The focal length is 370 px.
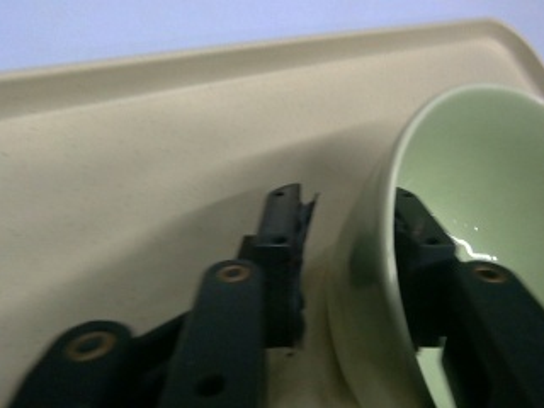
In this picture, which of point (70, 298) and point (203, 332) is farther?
point (70, 298)

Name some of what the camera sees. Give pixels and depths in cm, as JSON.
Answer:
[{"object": "tray", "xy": [114, 153], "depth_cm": 12.3}, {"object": "green bowl", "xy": [538, 230], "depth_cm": 13.6}]

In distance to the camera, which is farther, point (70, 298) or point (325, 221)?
point (325, 221)

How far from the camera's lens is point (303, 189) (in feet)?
0.467

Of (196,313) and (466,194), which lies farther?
(466,194)

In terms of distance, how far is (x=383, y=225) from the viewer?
0.238 ft

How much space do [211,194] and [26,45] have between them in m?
0.080

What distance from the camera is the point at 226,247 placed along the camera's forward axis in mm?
123

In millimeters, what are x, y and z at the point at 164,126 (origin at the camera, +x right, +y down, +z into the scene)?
(-37, -27, 132)

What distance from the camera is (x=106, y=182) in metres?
0.118

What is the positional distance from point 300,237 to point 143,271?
0.051 meters

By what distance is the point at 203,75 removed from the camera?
0.143m

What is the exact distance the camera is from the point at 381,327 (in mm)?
70

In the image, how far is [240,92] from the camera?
0.150 m

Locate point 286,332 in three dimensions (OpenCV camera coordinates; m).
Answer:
(0.003, 0.026, 0.075)

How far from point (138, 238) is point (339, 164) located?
8.3cm

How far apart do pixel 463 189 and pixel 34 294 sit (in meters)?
0.146

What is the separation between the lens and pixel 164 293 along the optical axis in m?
0.112
